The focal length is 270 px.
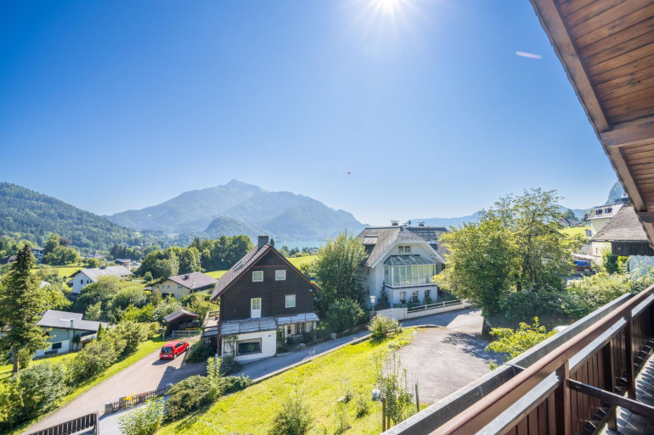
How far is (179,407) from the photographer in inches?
523

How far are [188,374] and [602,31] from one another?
25.4m

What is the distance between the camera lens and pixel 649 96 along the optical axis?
3.38 m

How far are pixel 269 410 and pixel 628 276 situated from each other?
17.9 m

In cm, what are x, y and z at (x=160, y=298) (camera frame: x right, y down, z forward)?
(-2888, 1403, 4747)

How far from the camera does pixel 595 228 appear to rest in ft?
146

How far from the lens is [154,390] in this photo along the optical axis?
1808 cm

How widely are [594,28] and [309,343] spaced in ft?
77.0

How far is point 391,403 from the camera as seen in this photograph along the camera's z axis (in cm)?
756

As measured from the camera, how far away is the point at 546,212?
17.2m

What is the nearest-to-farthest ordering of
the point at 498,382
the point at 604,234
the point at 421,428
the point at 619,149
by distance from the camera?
the point at 421,428
the point at 498,382
the point at 619,149
the point at 604,234

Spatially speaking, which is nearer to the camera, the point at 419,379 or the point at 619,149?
the point at 619,149

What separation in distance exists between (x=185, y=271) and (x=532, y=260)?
82.0 metres

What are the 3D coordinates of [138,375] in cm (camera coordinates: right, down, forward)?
(-1504, 1257, 2172)

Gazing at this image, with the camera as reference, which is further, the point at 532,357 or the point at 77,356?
the point at 77,356

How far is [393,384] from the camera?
25.0ft

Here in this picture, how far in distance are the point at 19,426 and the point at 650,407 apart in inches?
1019

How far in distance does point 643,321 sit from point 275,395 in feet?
45.3

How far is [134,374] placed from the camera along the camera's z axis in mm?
22000

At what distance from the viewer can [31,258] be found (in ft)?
74.3

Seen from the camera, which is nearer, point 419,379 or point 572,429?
point 572,429

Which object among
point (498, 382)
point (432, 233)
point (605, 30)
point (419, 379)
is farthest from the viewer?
point (432, 233)

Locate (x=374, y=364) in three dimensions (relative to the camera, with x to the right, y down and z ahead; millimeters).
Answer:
(2171, 6768, 12570)
